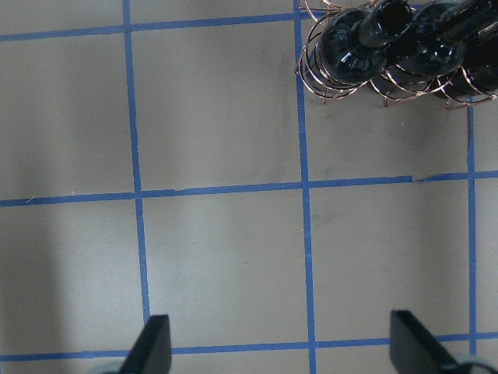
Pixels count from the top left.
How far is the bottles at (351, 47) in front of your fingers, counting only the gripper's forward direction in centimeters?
19.3

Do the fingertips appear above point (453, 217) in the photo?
no

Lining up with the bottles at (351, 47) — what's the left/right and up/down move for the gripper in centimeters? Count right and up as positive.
(8.2, 17.3)

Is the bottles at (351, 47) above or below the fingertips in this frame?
above

